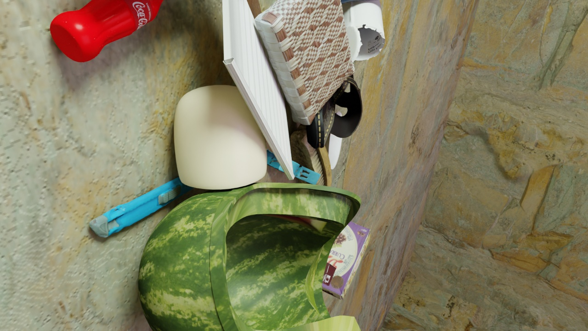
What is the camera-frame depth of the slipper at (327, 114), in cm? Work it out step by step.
Edge pixels: (359, 88), (310, 145)
Physical size across the line of sight ≈ 12.7 cm
Apparent size = √((359 − 310)² + (145 − 88)²) = 75 px
Focal length ≈ 420 px
Distance from the camera = focal length × physical size / apparent size = 420 × 12.7 / 75 = 71.1 cm
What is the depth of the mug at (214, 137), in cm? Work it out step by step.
Edge pixels: (220, 85), (220, 189)
Physical size across the line of sight ≈ 11.6 cm
Apparent size = 189 − 85 = 104 px
Distance from the camera = focal length × physical size / apparent size = 420 × 11.6 / 104 = 46.8 cm
